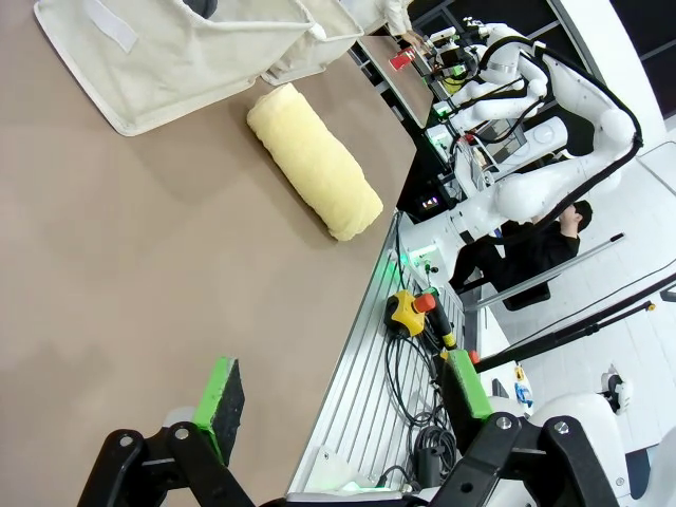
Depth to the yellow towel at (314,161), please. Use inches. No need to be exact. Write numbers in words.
Eighteen inches.
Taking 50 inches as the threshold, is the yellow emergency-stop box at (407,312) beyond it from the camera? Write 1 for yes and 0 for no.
0
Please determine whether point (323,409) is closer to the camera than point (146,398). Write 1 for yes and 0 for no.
0
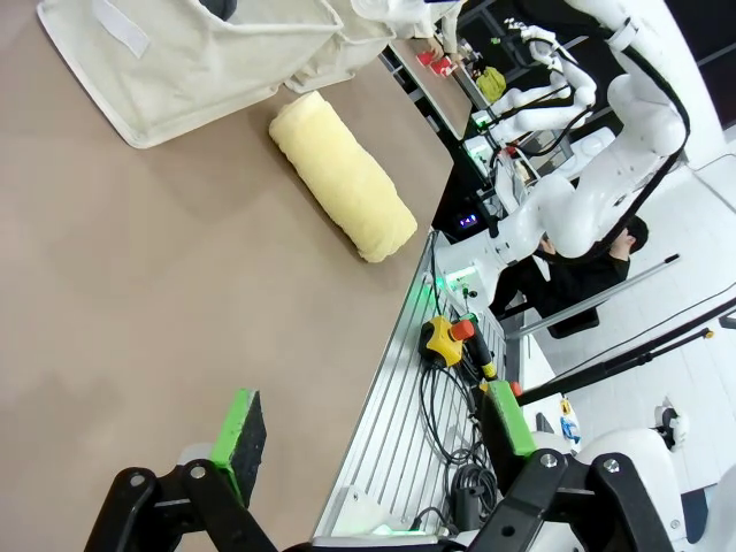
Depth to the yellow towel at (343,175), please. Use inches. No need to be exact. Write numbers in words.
Eighteen inches.
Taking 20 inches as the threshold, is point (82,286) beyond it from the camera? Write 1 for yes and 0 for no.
0
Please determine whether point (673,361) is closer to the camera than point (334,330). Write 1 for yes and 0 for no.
0
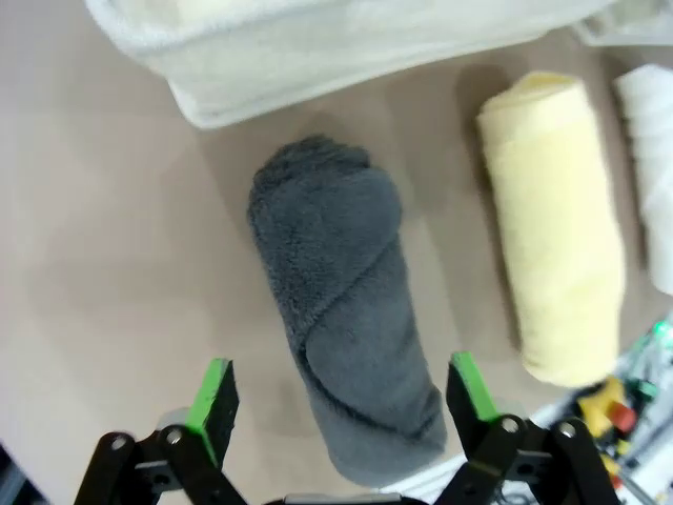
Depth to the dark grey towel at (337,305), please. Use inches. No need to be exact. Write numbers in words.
Seven inches.
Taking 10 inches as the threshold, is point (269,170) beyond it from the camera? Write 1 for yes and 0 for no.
0
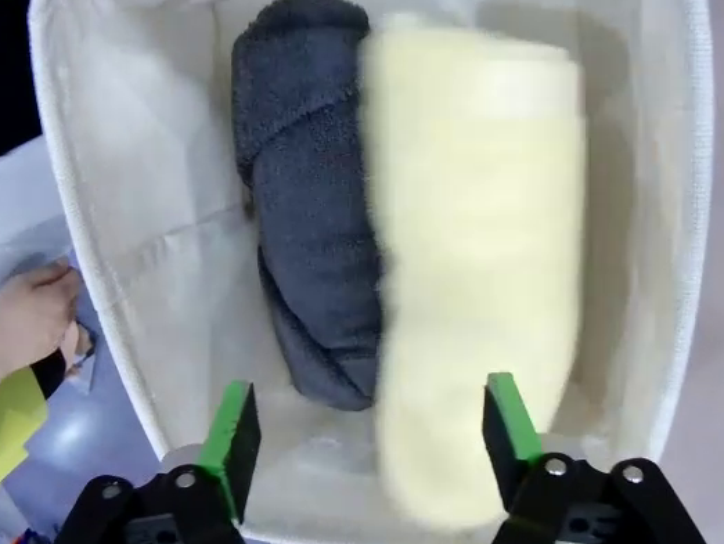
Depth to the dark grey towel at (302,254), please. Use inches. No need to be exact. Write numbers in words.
Nine inches.
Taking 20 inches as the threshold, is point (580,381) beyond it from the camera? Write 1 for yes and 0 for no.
0
